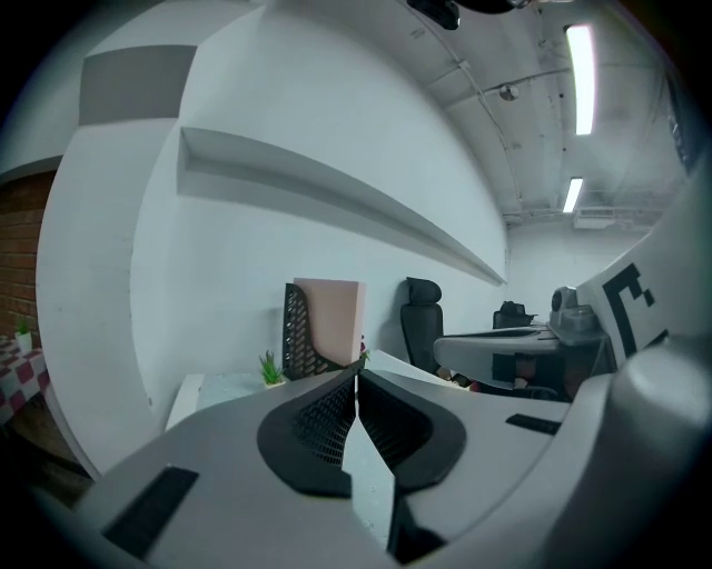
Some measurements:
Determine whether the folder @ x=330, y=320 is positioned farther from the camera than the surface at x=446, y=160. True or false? False.
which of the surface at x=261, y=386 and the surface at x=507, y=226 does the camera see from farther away The surface at x=507, y=226.
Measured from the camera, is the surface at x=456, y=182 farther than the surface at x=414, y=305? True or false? True.
